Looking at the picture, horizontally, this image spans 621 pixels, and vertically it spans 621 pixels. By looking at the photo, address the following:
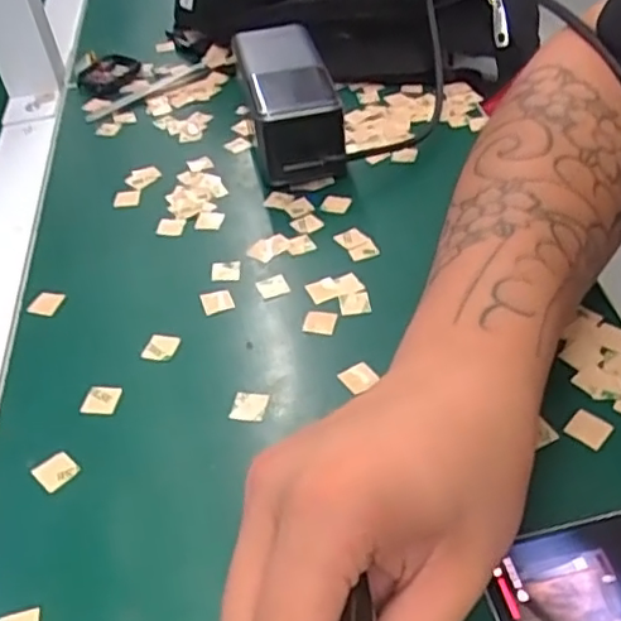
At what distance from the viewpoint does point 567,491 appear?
0.28m

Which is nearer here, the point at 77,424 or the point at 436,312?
the point at 436,312

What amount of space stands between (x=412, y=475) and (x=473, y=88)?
402 mm

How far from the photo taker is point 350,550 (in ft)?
0.61

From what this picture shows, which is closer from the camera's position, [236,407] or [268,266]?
[236,407]

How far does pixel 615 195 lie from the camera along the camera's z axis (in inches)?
12.75

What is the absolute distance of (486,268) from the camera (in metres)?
0.27

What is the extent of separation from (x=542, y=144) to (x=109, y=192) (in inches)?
10.79

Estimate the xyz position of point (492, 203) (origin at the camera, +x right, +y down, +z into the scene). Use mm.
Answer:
(77, -45, 307)

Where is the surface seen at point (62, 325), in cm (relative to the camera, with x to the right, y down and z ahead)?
(-12.8, 0.8, 38.2)

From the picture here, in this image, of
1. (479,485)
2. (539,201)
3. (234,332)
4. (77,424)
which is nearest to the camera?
(479,485)

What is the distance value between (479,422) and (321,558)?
0.07m

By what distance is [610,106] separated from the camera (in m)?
0.34

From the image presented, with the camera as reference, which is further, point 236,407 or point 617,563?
point 236,407

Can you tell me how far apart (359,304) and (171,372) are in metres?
0.10

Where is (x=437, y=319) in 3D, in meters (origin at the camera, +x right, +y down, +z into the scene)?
(0.047, 0.004, 0.268)

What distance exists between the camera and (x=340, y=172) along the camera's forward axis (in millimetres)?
454

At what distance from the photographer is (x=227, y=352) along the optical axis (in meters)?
0.36

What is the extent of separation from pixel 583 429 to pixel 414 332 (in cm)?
9.1

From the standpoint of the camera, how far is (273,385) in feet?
1.11

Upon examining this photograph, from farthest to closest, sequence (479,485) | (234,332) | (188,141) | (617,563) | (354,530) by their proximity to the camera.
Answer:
1. (188,141)
2. (234,332)
3. (617,563)
4. (479,485)
5. (354,530)

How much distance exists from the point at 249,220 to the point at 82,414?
16.0cm

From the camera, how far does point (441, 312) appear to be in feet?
0.89
